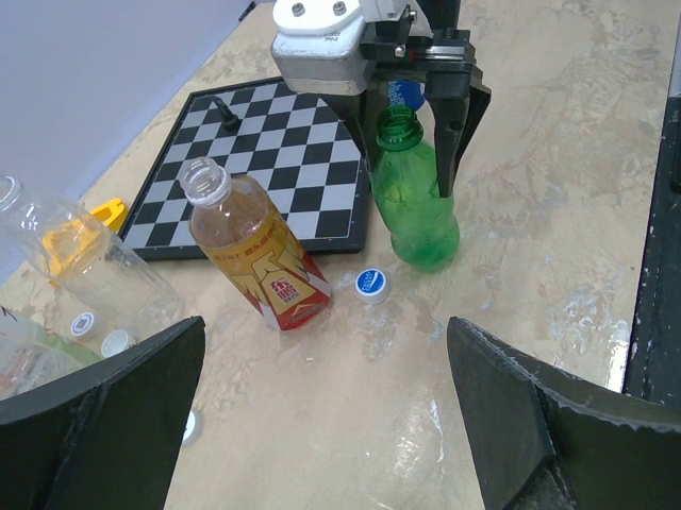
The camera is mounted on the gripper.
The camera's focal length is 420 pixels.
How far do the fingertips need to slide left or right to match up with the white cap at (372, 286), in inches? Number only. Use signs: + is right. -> 1.3
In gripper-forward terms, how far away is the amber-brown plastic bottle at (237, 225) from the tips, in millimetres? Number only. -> 124
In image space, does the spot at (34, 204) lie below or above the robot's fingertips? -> above
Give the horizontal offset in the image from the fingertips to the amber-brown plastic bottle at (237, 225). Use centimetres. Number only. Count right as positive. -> -6.5
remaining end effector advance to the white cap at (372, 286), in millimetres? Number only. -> 154
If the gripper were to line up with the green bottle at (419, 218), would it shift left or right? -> right
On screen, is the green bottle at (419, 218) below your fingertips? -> no
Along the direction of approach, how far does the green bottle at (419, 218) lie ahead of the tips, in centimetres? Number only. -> 15.5
